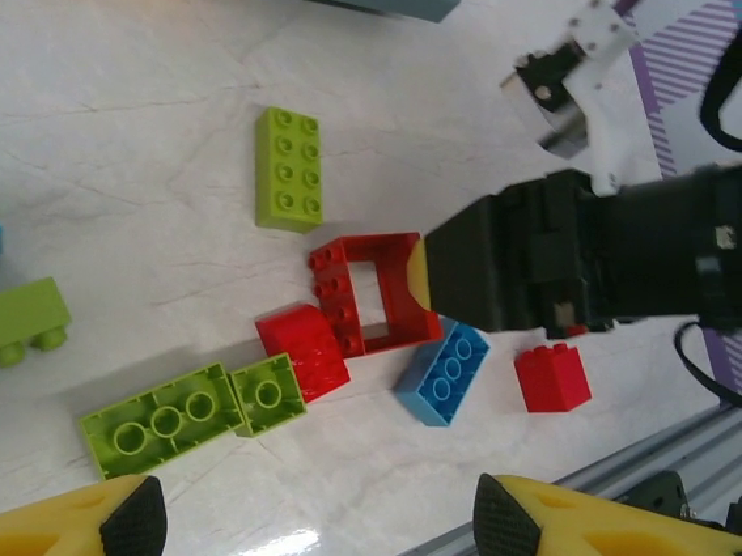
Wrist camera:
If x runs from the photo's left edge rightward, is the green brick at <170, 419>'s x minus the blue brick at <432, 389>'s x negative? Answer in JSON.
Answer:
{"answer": "yes"}
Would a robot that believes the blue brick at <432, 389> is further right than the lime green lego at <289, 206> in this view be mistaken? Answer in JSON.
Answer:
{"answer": "no"}
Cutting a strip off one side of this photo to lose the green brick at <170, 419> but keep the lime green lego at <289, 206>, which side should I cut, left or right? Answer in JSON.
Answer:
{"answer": "left"}
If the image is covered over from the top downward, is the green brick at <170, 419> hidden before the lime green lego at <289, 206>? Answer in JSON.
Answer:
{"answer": "no"}
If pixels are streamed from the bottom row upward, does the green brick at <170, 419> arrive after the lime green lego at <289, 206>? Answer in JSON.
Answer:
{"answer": "no"}
